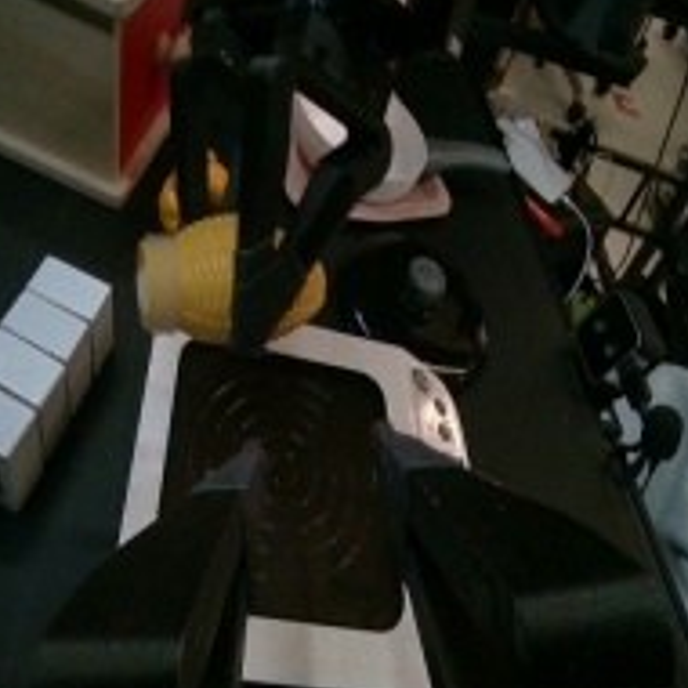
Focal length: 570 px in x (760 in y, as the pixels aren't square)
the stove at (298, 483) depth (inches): 10.9
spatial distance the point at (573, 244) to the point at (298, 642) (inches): 33.3
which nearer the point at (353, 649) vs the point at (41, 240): point at (353, 649)
